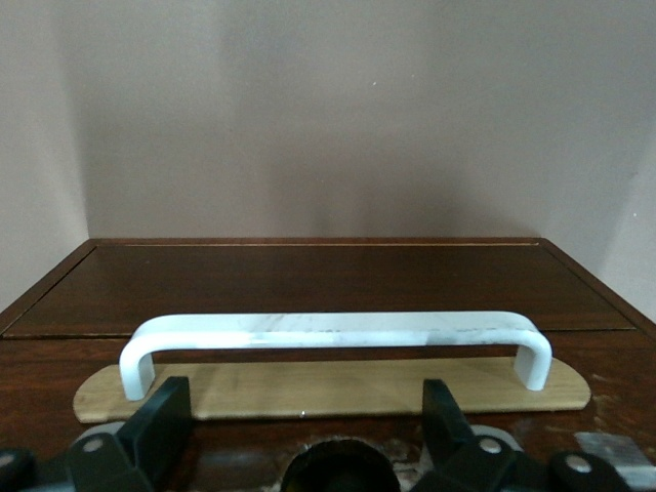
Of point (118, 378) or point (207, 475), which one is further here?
point (118, 378)

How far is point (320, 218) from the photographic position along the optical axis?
29.5 cm

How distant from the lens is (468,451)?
103mm

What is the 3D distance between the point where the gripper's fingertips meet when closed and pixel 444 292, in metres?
0.11

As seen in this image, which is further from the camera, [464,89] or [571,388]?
[464,89]

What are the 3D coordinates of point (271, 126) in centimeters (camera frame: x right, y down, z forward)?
(-4.0, -8.2, 26.4)

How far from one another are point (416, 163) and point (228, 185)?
134 mm

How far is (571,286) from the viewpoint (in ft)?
0.80

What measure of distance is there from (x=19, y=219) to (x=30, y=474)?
0.25m

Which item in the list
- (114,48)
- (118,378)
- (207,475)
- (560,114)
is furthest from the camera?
(560,114)

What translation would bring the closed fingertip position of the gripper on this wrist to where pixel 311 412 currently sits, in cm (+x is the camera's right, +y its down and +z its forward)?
(0.3, -0.1, -1.3)

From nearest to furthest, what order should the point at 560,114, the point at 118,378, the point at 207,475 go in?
the point at 207,475
the point at 118,378
the point at 560,114

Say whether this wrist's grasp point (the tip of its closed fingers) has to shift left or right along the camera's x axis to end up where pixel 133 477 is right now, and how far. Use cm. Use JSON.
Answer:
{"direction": "left", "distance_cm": 3.3}

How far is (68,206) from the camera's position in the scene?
282 millimetres

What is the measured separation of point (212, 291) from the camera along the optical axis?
0.23 m

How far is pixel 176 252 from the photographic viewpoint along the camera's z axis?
27.8 centimetres

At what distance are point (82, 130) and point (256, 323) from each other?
20.7 cm

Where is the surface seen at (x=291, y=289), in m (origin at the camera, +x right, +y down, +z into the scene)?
(-0.023, 0.023, 0.236)

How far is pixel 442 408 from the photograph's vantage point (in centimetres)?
12.6

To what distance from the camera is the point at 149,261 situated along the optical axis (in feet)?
0.87

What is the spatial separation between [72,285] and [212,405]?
5.63 inches

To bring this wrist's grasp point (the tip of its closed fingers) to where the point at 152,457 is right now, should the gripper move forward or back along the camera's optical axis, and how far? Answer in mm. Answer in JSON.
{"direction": "back", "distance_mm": 44}

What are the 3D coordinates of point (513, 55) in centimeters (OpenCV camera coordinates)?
(11.6, -12.4, 25.2)

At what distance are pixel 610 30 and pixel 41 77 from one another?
0.36 meters

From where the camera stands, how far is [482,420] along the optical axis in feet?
0.50

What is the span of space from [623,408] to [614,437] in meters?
0.02

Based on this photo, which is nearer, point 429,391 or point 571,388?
point 429,391
